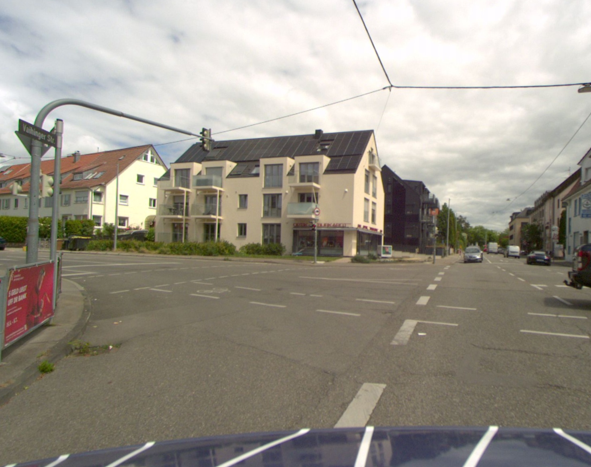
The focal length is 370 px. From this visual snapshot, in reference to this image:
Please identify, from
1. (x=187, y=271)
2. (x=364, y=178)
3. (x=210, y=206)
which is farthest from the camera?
(x=210, y=206)

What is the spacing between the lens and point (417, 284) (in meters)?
12.8

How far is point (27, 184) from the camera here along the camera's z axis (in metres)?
11.4

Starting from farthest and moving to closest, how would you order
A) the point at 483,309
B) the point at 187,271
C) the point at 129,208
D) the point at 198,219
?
the point at 129,208, the point at 198,219, the point at 187,271, the point at 483,309

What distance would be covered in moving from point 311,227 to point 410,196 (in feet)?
63.4

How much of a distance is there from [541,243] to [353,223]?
50.0 meters

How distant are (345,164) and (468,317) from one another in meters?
26.9

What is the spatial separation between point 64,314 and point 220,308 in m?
2.88

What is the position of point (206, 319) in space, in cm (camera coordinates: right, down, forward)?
(-170, 175, 791)

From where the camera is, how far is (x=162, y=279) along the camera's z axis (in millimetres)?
14422

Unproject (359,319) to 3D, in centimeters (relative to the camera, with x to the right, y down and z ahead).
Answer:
(135, 179, 746)

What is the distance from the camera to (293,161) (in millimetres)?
35463

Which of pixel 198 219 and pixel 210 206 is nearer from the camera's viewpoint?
pixel 198 219

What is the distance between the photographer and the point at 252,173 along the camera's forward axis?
3684 cm

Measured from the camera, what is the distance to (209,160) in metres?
42.0

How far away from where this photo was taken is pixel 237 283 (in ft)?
43.7

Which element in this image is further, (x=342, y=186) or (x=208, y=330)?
(x=342, y=186)

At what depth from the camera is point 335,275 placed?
54.8ft

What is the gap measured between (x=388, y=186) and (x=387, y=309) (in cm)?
4176

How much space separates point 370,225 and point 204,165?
17403mm

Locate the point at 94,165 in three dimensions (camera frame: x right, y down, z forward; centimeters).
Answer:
(-2625, -918, 5676)

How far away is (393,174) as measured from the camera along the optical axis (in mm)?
47496

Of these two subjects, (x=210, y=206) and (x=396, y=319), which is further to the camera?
(x=210, y=206)
